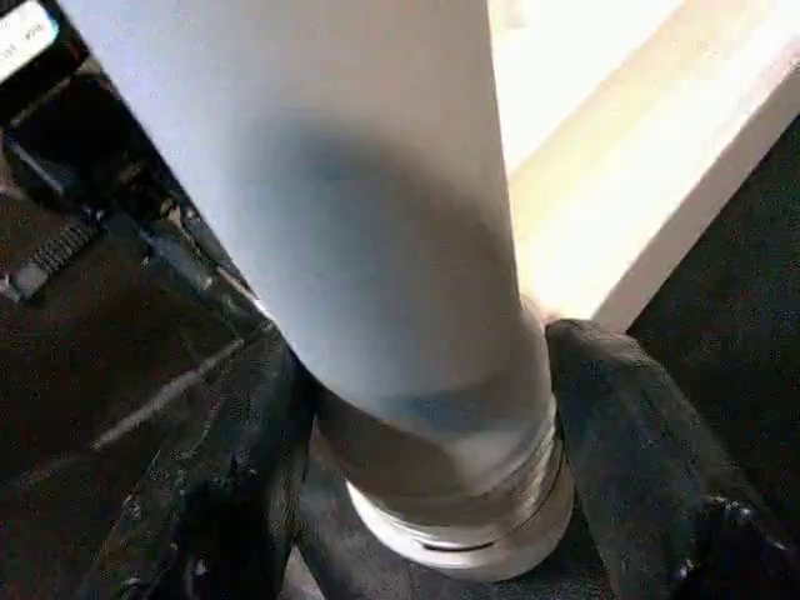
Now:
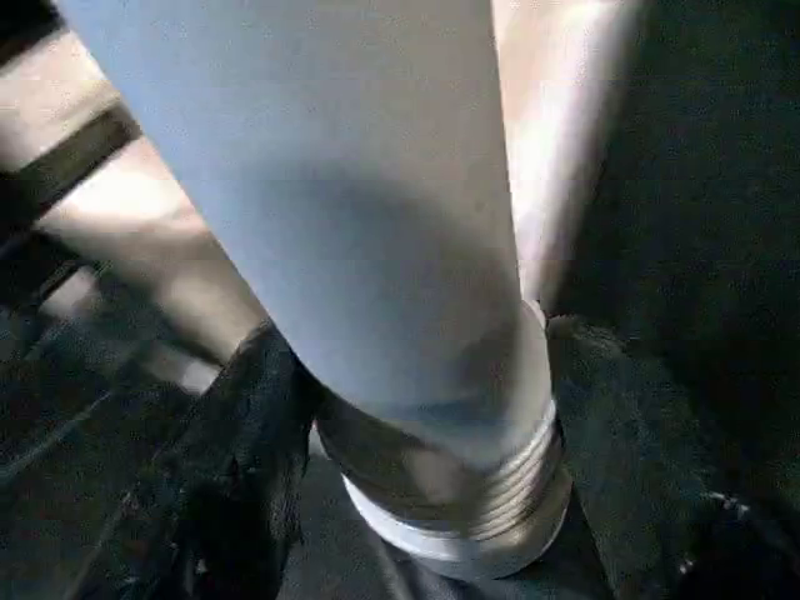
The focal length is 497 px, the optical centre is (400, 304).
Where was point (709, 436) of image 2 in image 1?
on the gripper
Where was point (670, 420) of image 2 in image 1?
on the gripper
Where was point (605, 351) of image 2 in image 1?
on the gripper
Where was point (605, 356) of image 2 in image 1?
on the gripper
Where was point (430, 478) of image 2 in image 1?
moved
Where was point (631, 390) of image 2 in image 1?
on the gripper
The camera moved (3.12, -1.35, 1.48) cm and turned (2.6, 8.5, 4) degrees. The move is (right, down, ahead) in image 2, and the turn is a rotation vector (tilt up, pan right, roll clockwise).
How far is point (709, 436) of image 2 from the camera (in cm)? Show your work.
Match in image 1: it moves with the camera, so can't triangulate
Depth by eye: about 6.4 cm
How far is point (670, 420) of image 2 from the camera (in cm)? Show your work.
Match in image 1: it moves with the camera, so can't triangulate
Depth by eye: about 6.7 cm
